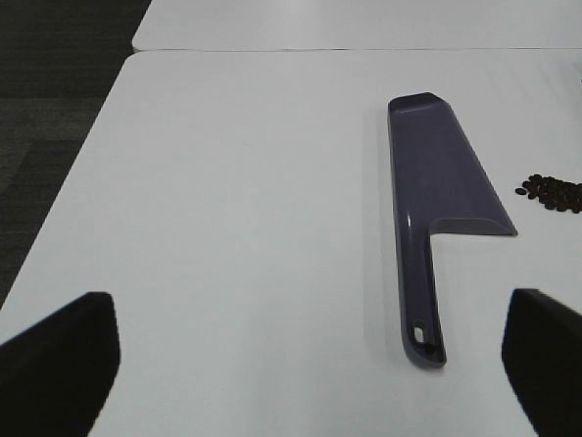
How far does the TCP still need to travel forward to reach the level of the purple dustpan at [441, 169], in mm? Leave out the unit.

380

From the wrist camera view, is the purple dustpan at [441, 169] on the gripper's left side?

no

